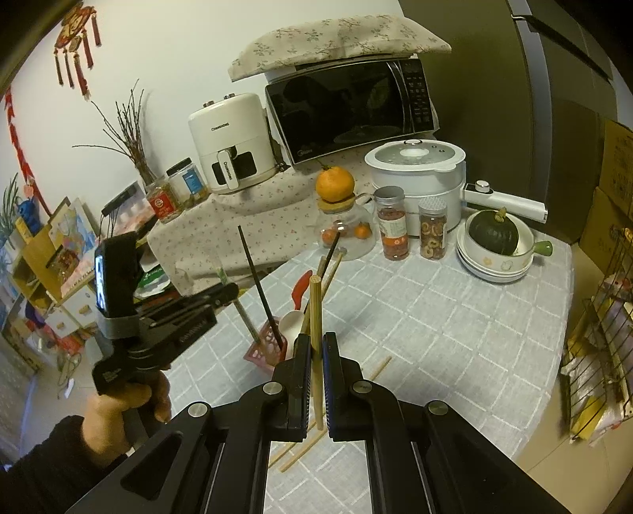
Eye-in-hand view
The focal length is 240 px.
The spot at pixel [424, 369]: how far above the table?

Roughly 0.0 centimetres

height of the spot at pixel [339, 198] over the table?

Roughly 13.6 centimetres

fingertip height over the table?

Roughly 23.7 centimetres

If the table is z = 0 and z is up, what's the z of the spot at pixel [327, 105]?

Roughly 31.5 centimetres

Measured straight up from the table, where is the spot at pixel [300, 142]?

Roughly 23.6 centimetres

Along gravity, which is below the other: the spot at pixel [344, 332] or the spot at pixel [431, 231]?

The spot at pixel [344, 332]

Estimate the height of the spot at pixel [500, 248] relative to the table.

Roughly 7.9 centimetres

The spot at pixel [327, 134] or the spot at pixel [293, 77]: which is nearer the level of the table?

The spot at pixel [327, 134]

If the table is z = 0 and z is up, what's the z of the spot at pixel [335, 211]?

Roughly 11.3 centimetres

